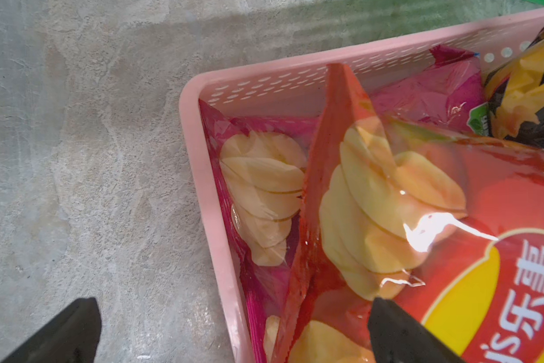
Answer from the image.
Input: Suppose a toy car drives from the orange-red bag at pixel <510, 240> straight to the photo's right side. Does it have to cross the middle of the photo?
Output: no
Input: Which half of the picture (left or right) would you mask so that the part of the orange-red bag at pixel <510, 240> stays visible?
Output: left
